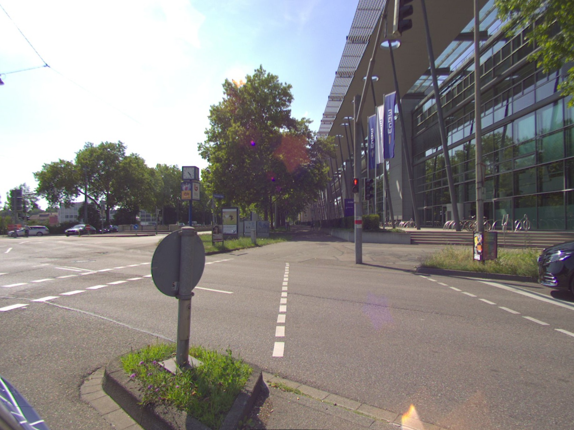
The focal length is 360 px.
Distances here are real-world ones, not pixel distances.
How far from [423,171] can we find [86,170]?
189ft

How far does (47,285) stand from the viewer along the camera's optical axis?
846 centimetres

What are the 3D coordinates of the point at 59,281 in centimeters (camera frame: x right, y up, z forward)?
(-583, -164, 923)

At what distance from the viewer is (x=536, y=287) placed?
27.0ft

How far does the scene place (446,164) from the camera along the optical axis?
2497 centimetres

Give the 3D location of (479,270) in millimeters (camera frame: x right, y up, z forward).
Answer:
(5605, -1578, 10340)

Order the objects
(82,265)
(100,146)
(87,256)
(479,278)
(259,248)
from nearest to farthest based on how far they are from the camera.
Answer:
(479,278)
(82,265)
(87,256)
(259,248)
(100,146)

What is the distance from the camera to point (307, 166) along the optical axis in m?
39.1

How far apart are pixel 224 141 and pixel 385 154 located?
16.1 m

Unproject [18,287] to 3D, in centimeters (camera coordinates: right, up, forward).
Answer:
(-607, -159, 818)

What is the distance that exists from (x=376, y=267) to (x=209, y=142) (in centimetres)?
2948

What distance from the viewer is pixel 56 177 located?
61.5m

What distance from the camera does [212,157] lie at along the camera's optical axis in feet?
121

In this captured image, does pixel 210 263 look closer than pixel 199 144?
Yes

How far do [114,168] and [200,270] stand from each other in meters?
65.8

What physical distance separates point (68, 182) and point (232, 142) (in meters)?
42.6

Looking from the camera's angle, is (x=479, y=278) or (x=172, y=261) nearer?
(x=479, y=278)

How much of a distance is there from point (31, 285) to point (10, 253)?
1111 cm

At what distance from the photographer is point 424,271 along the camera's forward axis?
11.2 m

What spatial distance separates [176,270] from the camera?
37.5 feet

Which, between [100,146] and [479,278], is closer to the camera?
[479,278]

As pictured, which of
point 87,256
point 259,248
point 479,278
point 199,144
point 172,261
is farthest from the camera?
point 199,144

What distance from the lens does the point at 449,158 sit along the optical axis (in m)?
24.9
